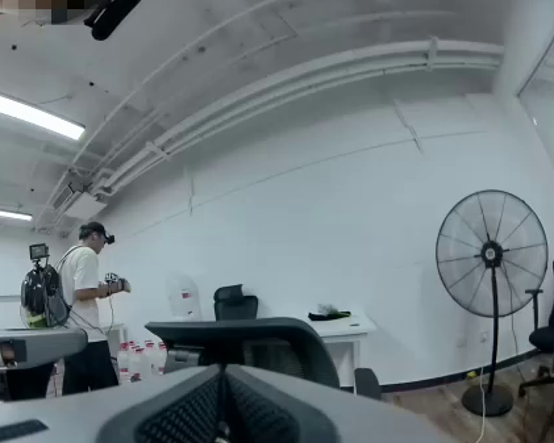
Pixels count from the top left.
Q1. I'd like the distance from the camera to the white desk at (344, 325). Tell me briefly.
A1. It's roughly 115 centimeters from the lens.

Q2. Judging from the image, how far is pixel (120, 312) from the white desk at (344, 325)? Tell me briefly.
A2. About 316 centimeters.

Q3. What distance separates pixel (120, 312) from the camera? Tell me briefly.
A3. Around 223 centimeters.

Q4. How far from the camera would you say pixel (342, 246) is? Tell me briefly.
A4. About 172 centimeters.

Q5. When you look at this photo, can you tell me which of the two, pixel (283, 121) or pixel (296, 91), is positioned farther away from the camera that took it? Tell me briefly.
A5. The more distant is pixel (283, 121).

Q6. I'd like the distance from the camera to pixel (100, 191). Tell me briefly.
A6. Maybe 228 centimeters.

